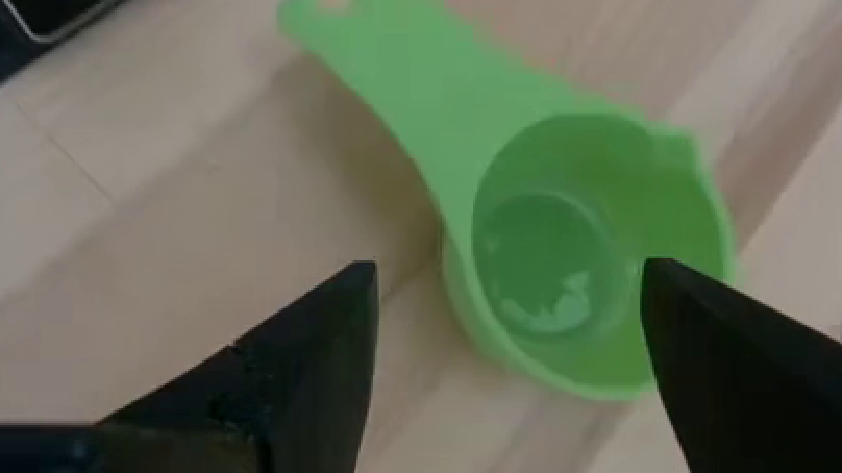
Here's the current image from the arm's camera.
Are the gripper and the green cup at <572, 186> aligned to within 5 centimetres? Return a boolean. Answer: True
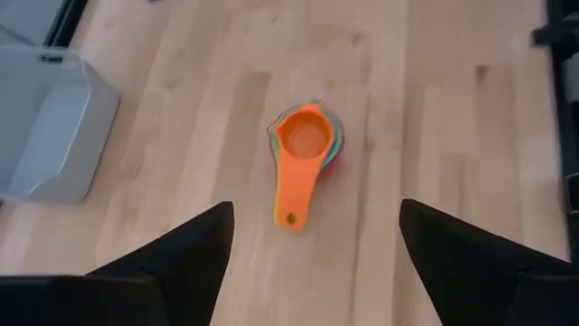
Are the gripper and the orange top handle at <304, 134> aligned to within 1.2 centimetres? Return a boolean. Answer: False
